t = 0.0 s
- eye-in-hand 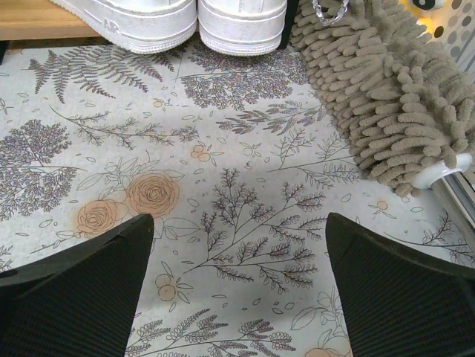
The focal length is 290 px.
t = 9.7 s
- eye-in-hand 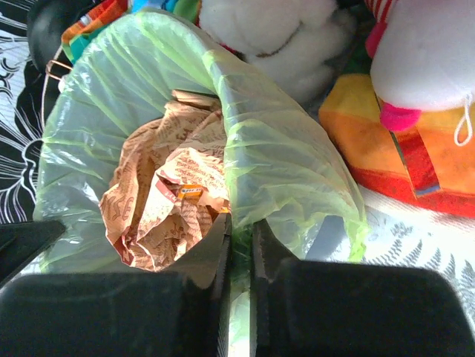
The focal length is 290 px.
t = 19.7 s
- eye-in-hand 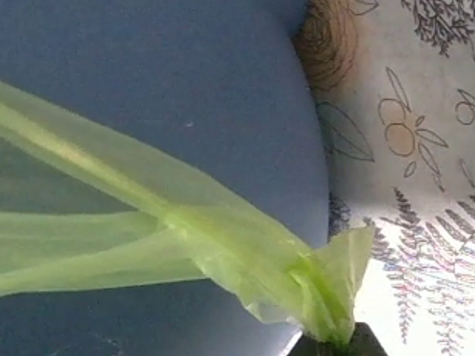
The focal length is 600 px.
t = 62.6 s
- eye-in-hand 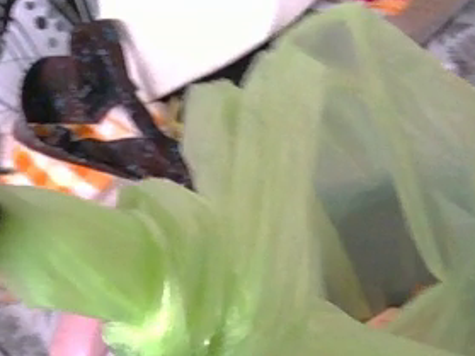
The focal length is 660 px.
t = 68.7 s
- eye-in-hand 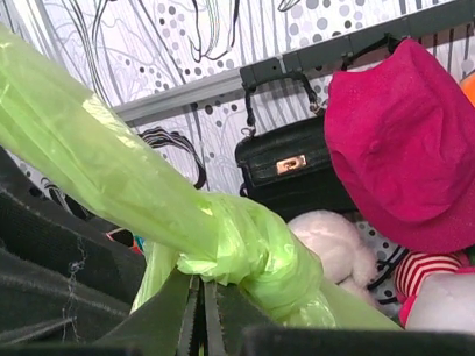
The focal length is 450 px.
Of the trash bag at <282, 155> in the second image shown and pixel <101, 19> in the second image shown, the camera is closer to the trash bag at <282, 155> in the second image shown.
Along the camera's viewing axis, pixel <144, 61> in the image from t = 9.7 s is 25.8 cm out.
